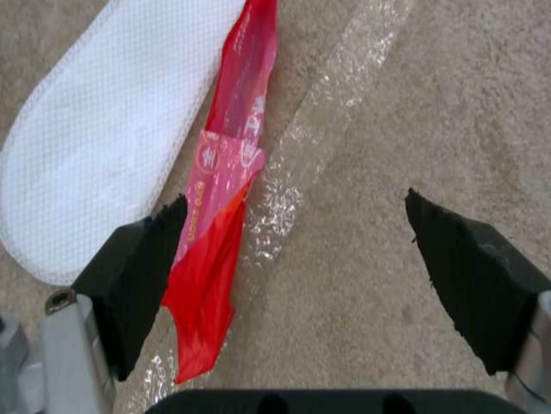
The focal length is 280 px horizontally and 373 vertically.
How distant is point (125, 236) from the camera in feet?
0.30

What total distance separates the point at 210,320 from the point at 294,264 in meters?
0.07

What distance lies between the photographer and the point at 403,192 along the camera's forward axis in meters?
0.24

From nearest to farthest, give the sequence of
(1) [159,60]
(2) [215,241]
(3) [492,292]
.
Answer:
(3) [492,292]
(2) [215,241]
(1) [159,60]

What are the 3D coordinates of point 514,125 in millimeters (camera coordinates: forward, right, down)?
(252, 216, -56)

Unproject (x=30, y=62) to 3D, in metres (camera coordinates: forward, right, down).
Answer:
(0.230, -0.203, -0.089)

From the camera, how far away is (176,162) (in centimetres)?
22.7

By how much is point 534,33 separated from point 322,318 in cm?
28.5

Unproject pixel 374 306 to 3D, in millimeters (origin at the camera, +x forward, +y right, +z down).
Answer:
(224, 79, 60)

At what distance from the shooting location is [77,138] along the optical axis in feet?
0.70

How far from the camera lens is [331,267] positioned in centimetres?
22.6

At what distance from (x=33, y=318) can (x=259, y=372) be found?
172 mm

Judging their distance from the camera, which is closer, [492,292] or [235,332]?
[492,292]

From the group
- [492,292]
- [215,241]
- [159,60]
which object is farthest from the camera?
[159,60]

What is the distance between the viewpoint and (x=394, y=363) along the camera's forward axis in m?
0.22

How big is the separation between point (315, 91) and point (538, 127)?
0.20 metres

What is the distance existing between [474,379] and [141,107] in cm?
31.0

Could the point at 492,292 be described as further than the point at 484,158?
No

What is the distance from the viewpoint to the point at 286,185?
0.23m

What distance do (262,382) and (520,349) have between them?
172mm

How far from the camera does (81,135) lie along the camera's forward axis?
0.701 feet

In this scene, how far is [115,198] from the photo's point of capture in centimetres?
21.1

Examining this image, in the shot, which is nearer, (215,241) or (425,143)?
(215,241)
